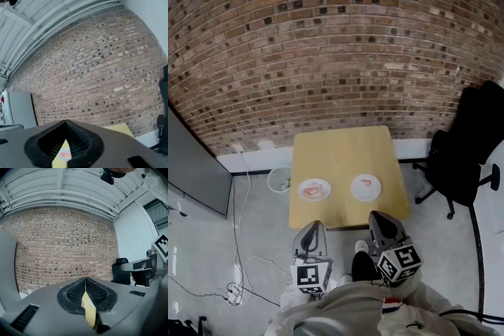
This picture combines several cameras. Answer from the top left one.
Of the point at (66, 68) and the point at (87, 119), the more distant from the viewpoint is the point at (66, 68).
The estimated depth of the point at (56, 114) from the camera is 103 centimeters.
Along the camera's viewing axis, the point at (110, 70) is 89 centimeters out.
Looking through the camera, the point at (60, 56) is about 110 centimeters away.
